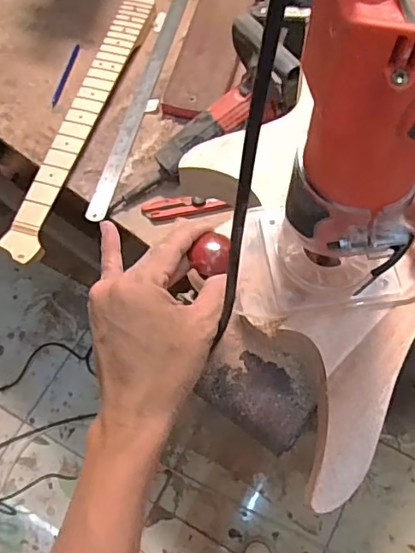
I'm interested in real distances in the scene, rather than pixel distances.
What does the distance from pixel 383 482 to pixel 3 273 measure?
3.820 ft

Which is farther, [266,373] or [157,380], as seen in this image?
[266,373]

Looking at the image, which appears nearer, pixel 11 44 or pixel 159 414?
pixel 159 414

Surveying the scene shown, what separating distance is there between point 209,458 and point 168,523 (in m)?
0.18

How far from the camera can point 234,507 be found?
123.5 cm

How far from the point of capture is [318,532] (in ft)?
3.99

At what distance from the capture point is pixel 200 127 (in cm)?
75.6

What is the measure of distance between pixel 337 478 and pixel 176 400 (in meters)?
0.12

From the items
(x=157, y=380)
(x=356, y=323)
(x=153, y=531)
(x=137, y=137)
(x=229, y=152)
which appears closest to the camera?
(x=157, y=380)

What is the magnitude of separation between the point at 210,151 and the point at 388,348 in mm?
214

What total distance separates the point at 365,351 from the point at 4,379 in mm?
1215

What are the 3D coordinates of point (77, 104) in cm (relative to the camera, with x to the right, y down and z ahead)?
(-20.7, -27.4, 83.1)

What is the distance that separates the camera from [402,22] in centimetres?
18.5

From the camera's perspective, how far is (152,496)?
1244mm

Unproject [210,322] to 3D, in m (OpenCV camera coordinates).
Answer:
(0.002, 0.030, 0.337)

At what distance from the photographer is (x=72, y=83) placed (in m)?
0.88

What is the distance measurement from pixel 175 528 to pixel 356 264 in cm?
105.2

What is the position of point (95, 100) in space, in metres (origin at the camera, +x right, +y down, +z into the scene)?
(-0.178, -0.279, 0.830)

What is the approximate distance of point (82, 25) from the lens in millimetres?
926

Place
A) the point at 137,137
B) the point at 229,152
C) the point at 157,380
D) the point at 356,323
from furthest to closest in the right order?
1. the point at 137,137
2. the point at 229,152
3. the point at 356,323
4. the point at 157,380

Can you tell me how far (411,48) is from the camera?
0.622ft

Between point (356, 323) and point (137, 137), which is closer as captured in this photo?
point (356, 323)

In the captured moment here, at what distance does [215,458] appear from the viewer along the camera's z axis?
127.2 cm
